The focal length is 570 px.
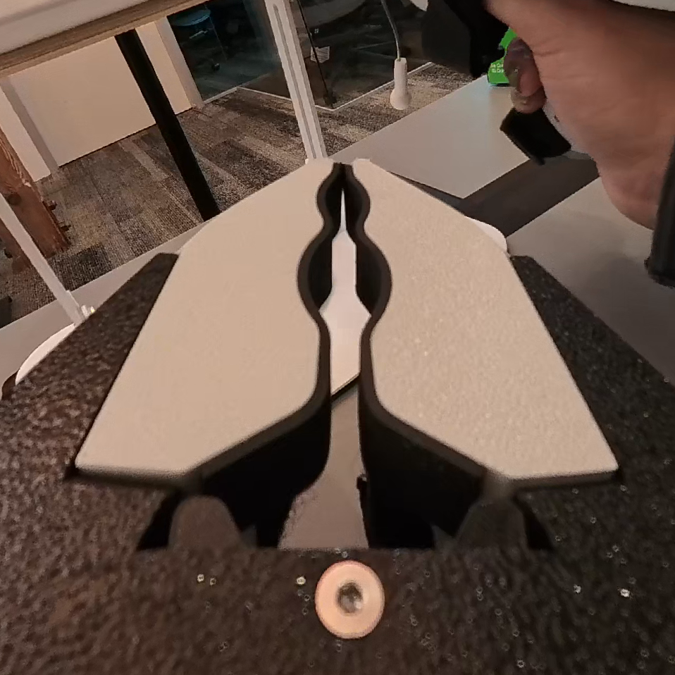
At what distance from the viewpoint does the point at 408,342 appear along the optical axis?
82 millimetres

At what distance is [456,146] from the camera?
367mm

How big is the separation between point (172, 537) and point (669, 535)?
0.166 ft

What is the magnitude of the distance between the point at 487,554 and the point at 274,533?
14.7 centimetres

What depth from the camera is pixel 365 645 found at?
0.178 feet

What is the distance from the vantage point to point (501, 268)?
9.3cm

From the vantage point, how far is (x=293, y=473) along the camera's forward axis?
0.258 feet

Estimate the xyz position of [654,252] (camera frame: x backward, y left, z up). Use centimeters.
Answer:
(-16.3, -9.3, 2.6)

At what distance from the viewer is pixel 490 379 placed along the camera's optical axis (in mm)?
77

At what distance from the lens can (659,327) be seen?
206 millimetres

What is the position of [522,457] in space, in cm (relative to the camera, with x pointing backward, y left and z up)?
(-7.0, -2.2, -1.3)

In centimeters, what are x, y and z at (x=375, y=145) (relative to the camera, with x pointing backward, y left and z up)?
(-40.8, -3.0, 14.8)

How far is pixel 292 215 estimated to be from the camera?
0.103 metres

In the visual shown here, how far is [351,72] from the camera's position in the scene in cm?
286.4
